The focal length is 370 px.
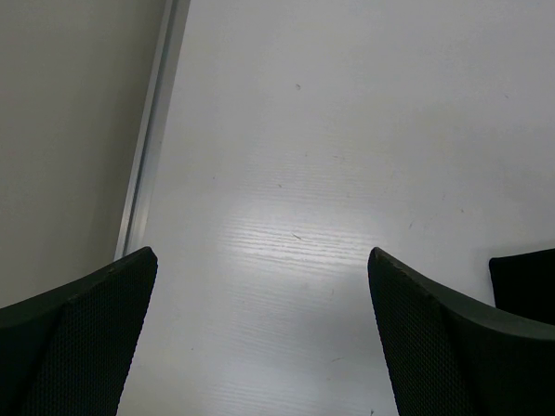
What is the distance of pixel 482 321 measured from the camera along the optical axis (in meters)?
0.074

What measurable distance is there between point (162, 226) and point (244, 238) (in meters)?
0.099

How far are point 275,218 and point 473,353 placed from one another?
0.325 metres

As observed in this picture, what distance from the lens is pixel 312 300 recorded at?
0.369 meters

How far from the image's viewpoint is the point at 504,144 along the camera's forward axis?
36.1 centimetres

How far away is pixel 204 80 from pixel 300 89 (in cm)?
11.8

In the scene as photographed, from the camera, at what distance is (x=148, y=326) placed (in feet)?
1.297

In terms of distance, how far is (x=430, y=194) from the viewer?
1.199ft

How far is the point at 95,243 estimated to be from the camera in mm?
431

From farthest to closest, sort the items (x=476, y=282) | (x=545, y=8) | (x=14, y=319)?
(x=545, y=8), (x=476, y=282), (x=14, y=319)

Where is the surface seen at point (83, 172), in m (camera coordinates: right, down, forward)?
(-0.235, -0.043, 0.438)

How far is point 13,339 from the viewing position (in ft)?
0.222

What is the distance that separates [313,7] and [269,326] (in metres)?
0.363

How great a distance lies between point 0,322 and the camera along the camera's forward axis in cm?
7.4

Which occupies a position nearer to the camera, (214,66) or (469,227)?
(469,227)

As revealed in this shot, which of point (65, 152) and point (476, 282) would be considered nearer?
point (476, 282)

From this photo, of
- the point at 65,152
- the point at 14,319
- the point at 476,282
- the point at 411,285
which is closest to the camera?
the point at 14,319

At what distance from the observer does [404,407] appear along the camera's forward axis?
0.105m

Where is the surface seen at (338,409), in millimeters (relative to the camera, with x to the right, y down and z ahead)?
(59, 194, 346)

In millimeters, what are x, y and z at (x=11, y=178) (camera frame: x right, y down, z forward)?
(-322, -36, 436)

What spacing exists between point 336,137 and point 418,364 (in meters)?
0.322

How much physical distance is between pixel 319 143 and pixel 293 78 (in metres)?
0.084

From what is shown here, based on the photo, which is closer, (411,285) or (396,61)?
(411,285)
